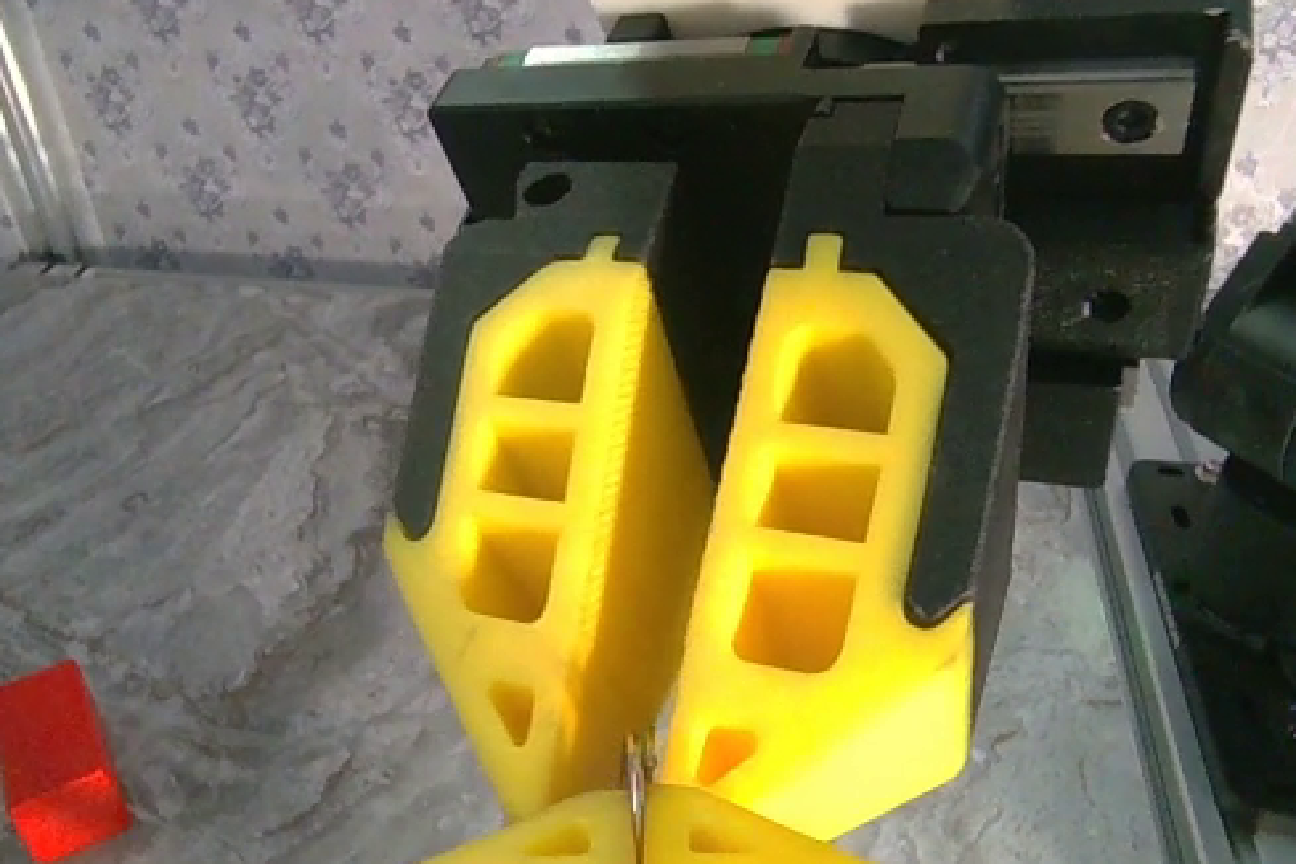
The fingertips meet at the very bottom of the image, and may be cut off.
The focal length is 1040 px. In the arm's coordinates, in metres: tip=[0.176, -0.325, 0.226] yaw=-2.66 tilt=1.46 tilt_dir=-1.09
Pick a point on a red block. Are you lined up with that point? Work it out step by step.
Red block: at (64, 801)
Where the gripper would land if lowered straight down: below the image
Error right in the image: about -0.185 m
Error up in the image: about 0.156 m
Image right, in the arm's axes = (cos(yaw), sin(yaw)) = (cos(-2.66), sin(-2.66)) = (-0.886, -0.463)
Image up, in the arm's axes = (-sin(yaw), cos(yaw)) = (0.463, -0.886)
Move = error right * image right + error up * image up = -0.185 * (-0.886, -0.463) + 0.156 * (0.463, -0.886) = (0.236, -0.053) m
Goal = tip + move = (0.176, -0.325) + (0.236, -0.053) = (0.412, -0.378) m
Length of the move = sqrt(0.236^2 + (-0.053)^2) = 0.242 m
Lined up (within 0.02 m)? 0.242 >= 0.02, so no
